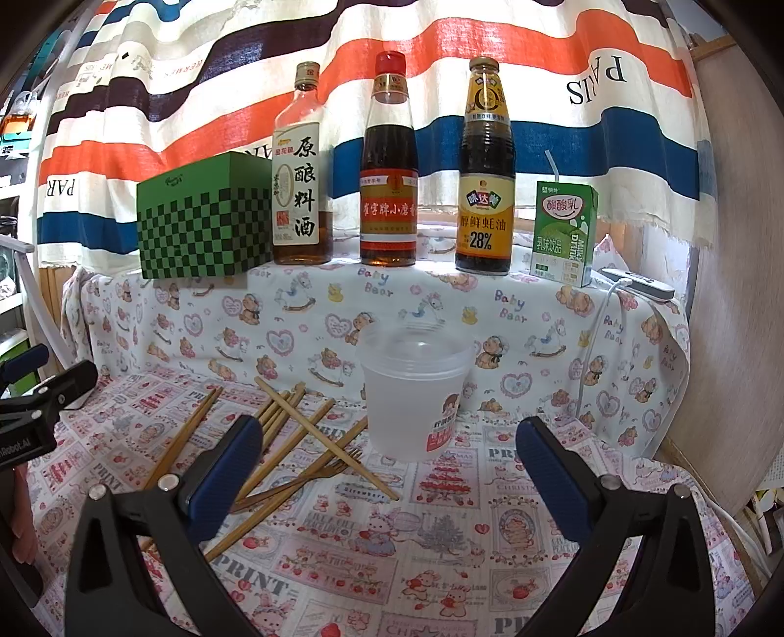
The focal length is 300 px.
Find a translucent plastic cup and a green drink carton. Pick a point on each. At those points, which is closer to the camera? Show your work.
Translucent plastic cup: pixel (415, 366), depth ≈ 20.3 cm
Green drink carton: pixel (564, 226), depth ≈ 25.8 cm
Comparison: 20.3 < 25.8
Closer: translucent plastic cup
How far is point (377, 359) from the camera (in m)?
0.214
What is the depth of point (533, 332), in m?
0.274
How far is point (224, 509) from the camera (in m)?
0.066
